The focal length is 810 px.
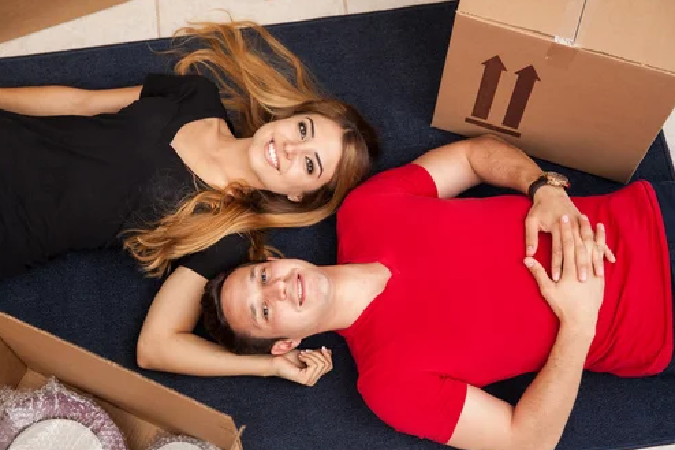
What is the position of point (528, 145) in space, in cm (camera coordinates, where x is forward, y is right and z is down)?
(225, 52, -22)

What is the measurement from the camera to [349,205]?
79.6 inches

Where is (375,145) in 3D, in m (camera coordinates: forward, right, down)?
(2.16, 0.10, -0.21)

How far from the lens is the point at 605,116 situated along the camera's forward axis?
6.65 feet

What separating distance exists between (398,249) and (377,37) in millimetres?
899

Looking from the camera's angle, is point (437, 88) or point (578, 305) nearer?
point (578, 305)

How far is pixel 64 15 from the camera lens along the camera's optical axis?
99.5 inches

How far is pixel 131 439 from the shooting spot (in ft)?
6.57

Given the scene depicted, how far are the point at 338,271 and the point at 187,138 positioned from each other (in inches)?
20.7

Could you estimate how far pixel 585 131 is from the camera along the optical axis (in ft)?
6.97

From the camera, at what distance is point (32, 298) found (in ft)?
7.35

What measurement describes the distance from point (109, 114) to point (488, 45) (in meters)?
0.98

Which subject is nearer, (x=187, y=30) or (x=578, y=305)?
(x=578, y=305)

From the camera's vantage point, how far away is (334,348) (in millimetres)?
2179

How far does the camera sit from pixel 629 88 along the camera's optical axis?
1.89 meters

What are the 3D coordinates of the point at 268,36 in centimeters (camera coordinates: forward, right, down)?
(233, -20, -54)

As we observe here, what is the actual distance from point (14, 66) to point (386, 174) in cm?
126

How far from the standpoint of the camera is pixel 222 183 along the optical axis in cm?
204

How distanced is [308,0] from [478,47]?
2.71ft

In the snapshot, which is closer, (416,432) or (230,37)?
(416,432)

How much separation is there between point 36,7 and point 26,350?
112 centimetres
